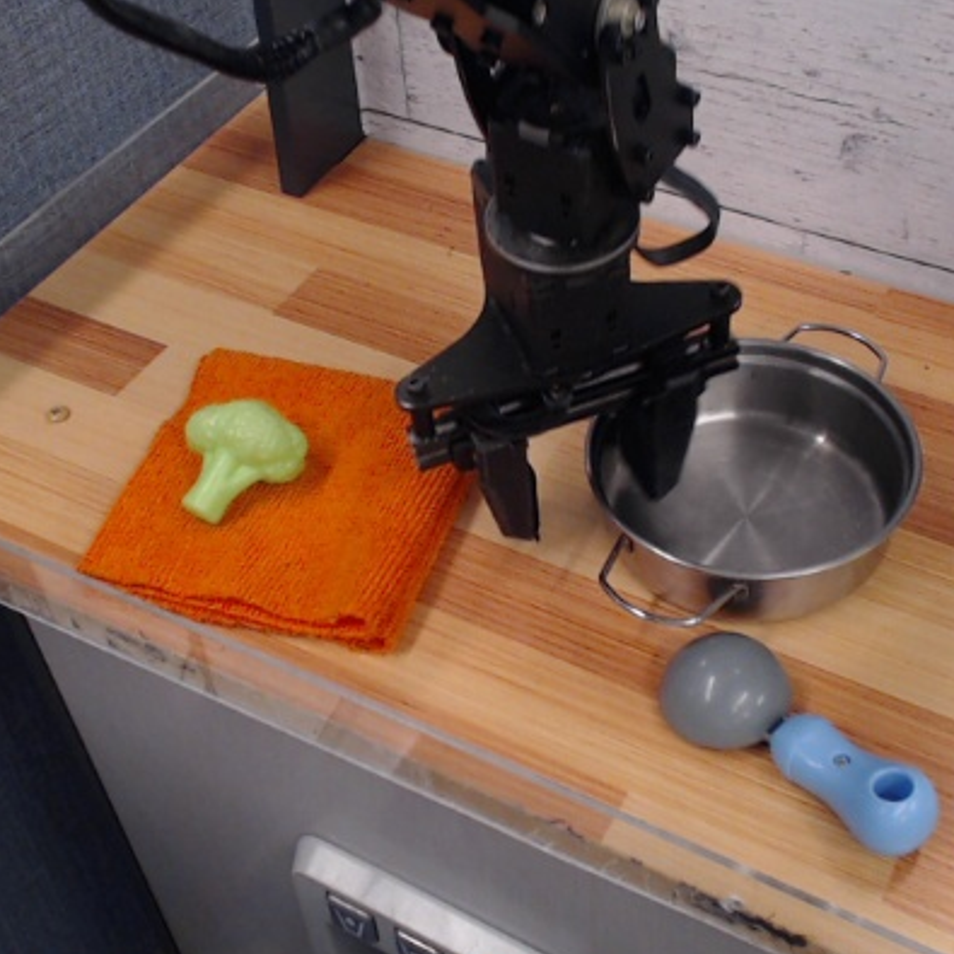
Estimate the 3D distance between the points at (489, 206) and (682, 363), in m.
0.078
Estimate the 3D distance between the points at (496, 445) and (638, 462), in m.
0.069
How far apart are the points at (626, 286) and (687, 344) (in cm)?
4.2
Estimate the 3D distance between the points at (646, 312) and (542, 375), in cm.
3.8
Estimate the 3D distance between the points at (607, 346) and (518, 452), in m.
0.040
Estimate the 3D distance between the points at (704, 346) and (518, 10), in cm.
16.3
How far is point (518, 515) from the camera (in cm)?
43.3
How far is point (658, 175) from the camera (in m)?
0.366
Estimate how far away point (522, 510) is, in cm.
43.2
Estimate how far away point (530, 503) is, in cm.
43.1
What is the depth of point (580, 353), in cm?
39.9
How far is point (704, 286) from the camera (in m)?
0.423
